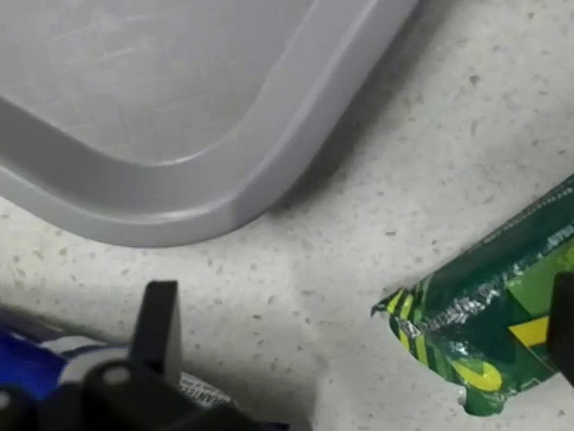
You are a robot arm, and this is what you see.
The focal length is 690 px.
(1) From where this photo was taken, how far away is the grey tray at [155, 206]?
[A] 19 cm [B] 35 cm
Solution: A
(2) What's farther from the viewpoint: the spot at [155, 354] or the spot at [159, 30]?
[A] the spot at [155, 354] [B] the spot at [159, 30]
Solution: B
(3) If I'm looking through this camera, how far away is the spot at [532, 147]?
[A] 19 cm [B] 9 cm
Solution: A
(4) How far is the blue snack bag at [4, 356] from where the picture was taken?
[A] 20 cm [B] 35 cm
Solution: A
(5) What's the distance between the blue snack bag at [4, 356] and the spot at [378, 48]?
[A] 7 cm [B] 27 cm [C] 14 cm [D] 4 cm
Solution: C
(6) What's the depth of the spot at [572, 152] in this frame?
[A] 13 cm [B] 29 cm [C] 19 cm
Solution: C
(7) What's the distance to the spot at [378, 48] from the camera position?
[A] 17 cm [B] 8 cm
Solution: A
